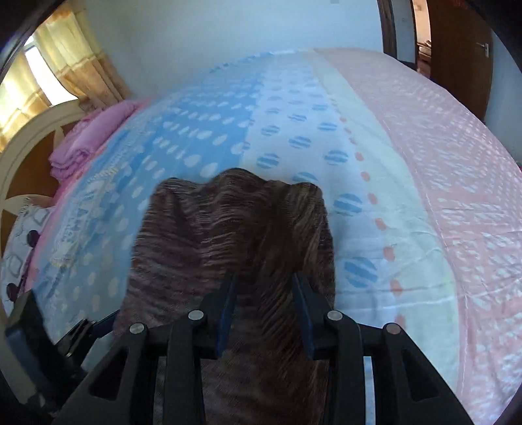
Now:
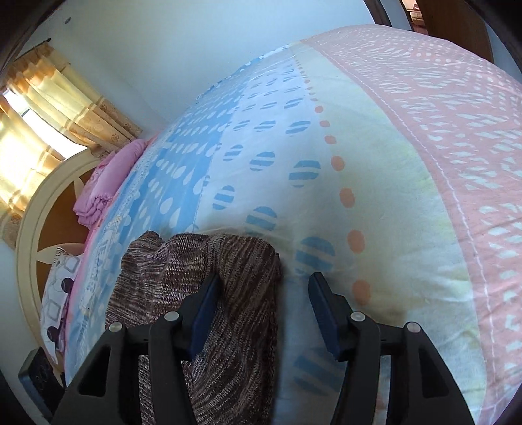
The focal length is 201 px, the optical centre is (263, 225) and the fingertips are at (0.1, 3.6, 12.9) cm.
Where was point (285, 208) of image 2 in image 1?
[324, 176]
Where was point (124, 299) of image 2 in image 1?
[159, 232]
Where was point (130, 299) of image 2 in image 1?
[169, 232]
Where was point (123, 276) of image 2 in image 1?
[155, 210]
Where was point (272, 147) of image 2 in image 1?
[307, 135]
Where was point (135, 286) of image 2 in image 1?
[175, 220]
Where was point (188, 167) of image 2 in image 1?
[215, 132]
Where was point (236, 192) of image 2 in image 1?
[280, 159]
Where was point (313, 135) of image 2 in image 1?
[340, 135]
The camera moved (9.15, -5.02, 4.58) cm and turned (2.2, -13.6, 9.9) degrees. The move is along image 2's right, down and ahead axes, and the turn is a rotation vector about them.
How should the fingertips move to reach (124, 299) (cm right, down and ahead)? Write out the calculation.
Match in image 1: (159, 232)
Lens distortion: too large to triangulate
Depth ≈ 16.5 cm
Right of the camera ≈ -14.8 cm
Down from the camera ≈ 7.9 cm
From the fingertips = (right, down, depth) - fingertips = (-14.8, 7.9, 16.5) - (0.1, 3.6, 12.9) = (-14.9, 4.3, 3.6) cm
Between the fingers? no
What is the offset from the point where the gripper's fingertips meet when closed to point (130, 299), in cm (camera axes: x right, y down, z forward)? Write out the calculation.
Match in image 1: (169, 232)
Lens distortion: too large to triangulate
Depth ≈ 16.2 cm
Right of the camera ≈ -13.6 cm
Down from the camera ≈ 7.6 cm
From the fingertips = (right, down, depth) - fingertips = (-13.6, 7.6, 16.2) - (0.1, 3.6, 12.9) = (-13.7, 4.0, 3.3) cm
Between the fingers? no
